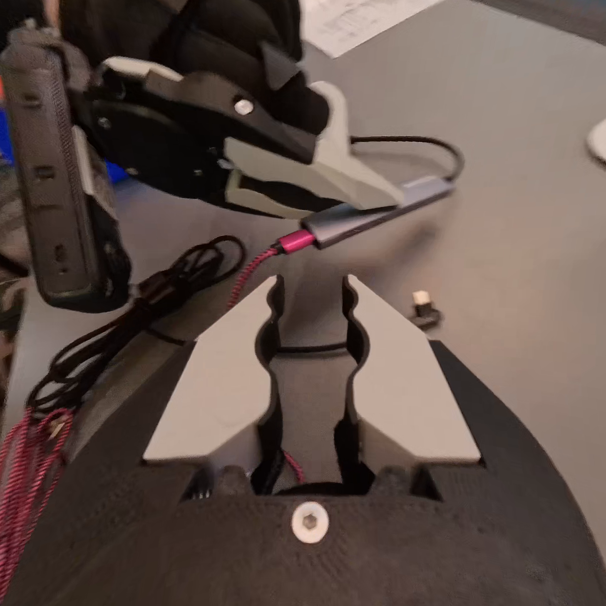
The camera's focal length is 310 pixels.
The grey bench at column 525, row 106 closer than 20 inches to the lens?
1: No
2: Yes
2
distance from camera to the spot at column 480, row 241?
1: 8.0 inches
2: 15.9 inches
1
If I'm looking through this camera, how far away is the spot at column 292, row 200?
1: 7.6 inches
2: 14.7 inches
3: 28.5 inches
1
Let me check the distance from the spot at column 47, row 230 to the grey bench at column 525, row 106.
1: 13.5 inches
2: 27.3 inches
1
am i right that the spot at column 47, row 230 is further from camera than the spot at column 421, row 409
1: No
2: Yes
2
Give the depth of the spot at column 49, row 585 relative to the camera.
1: 3.6 inches
2: 7.0 inches
3: 0.9 inches
4: 1.8 inches
4
What's the z-distance of the spot at column 415, row 461 from the camera?
1: 5.2 inches
2: 1.1 inches
3: 0.5 inches
4: 2.4 inches
4
Give me the depth of the spot at column 516, row 472.
1: 2.3 inches
2: 1.1 inches
3: 3.3 inches
4: 1.6 inches
1
